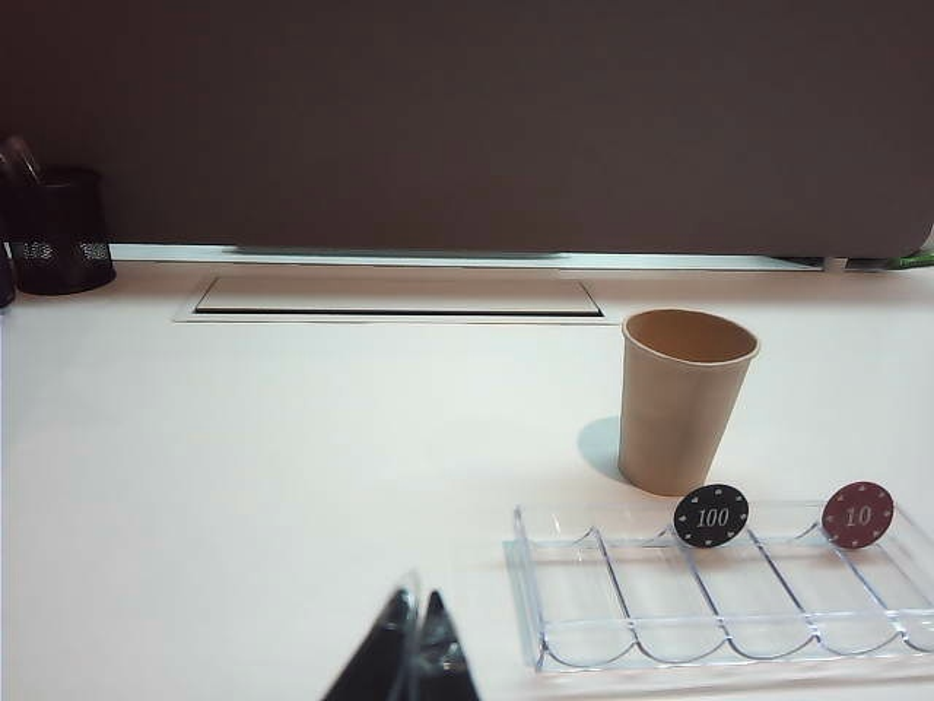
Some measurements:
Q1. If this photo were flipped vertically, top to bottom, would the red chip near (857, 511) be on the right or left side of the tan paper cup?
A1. right

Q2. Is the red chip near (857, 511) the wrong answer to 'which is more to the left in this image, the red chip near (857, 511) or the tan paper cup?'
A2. yes

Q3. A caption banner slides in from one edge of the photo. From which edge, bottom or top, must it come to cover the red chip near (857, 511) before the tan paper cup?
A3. bottom

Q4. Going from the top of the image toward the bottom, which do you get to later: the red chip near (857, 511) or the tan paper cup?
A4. the red chip

